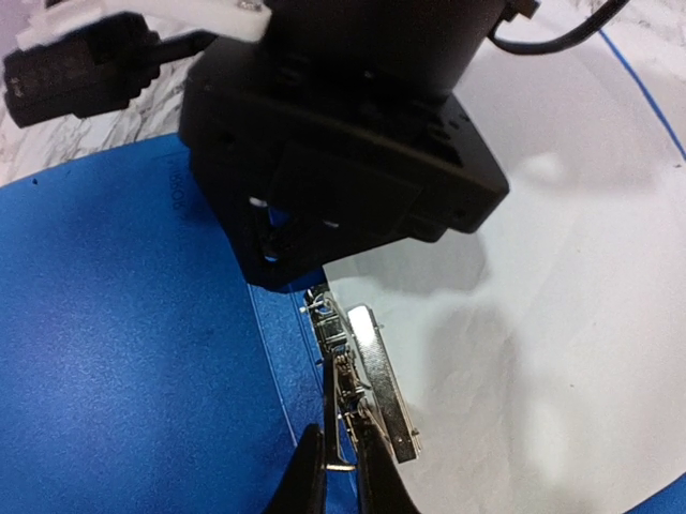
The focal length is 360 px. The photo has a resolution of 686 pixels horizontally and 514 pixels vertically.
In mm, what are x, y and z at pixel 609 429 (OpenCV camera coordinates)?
(124, 82, 123)

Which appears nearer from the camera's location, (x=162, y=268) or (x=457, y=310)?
(x=457, y=310)

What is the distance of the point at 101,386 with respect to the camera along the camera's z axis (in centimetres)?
16.7

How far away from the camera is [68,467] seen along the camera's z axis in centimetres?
15.9

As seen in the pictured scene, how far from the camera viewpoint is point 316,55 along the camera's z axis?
68mm

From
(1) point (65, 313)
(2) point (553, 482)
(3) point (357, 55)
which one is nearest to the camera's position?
(3) point (357, 55)

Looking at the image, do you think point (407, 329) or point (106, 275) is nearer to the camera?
point (407, 329)

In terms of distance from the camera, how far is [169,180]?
7.35 inches

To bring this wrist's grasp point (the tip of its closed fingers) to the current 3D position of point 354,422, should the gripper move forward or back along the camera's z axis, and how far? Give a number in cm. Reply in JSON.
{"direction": "forward", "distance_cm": 4.7}

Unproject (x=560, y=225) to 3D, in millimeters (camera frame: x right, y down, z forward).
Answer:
(101, -12, 147)

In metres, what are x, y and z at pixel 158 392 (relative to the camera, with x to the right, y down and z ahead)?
(-0.093, 0.072, 0.162)

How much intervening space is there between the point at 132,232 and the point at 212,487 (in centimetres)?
14.3

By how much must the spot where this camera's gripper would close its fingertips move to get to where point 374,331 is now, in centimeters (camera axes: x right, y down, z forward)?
(1.4, -1.9, 5.8)

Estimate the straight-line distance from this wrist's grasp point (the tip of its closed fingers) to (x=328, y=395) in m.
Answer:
0.04

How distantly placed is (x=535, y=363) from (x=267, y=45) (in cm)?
15.2

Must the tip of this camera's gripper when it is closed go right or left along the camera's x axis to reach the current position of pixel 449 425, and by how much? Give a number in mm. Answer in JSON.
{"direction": "right", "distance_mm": 46}

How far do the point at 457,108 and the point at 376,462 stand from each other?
0.09m

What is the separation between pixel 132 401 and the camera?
0.534ft

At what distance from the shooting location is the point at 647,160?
144 mm

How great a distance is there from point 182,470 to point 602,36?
0.35 meters

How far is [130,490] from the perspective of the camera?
0.15 metres

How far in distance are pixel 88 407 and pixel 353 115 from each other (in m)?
0.22

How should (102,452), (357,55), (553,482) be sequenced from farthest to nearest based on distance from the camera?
(102,452) → (553,482) → (357,55)

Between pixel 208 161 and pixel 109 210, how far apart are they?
17.5cm

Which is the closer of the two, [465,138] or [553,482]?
[465,138]

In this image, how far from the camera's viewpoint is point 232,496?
0.14 m

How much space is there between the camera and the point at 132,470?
6.05 inches
